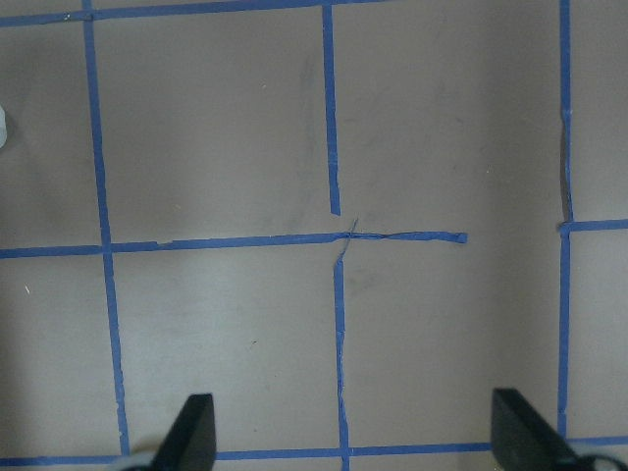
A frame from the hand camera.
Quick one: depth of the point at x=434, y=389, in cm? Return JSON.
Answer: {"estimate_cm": 49.6}
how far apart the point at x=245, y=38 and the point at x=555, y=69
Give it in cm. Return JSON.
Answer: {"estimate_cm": 31.3}
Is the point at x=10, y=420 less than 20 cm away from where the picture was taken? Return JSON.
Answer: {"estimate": false}
